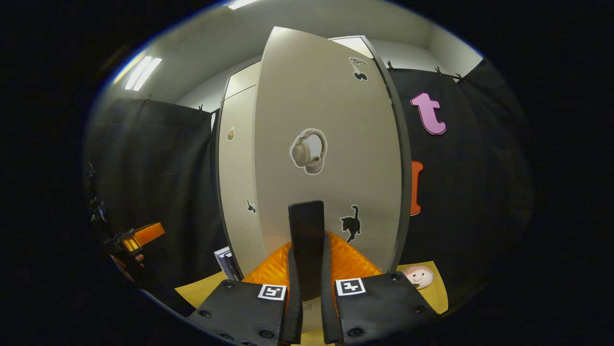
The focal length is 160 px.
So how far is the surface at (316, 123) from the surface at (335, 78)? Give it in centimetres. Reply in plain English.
From the surface at (316, 123) to the surface at (335, 78) it is 10.7 cm.

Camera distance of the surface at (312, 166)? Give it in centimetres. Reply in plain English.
From where the picture was taken, the surface at (312, 166) is about 17.7 cm away.

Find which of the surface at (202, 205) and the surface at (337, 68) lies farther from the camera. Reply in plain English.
Between the surface at (202, 205) and the surface at (337, 68), the more distant from the lens is the surface at (202, 205).

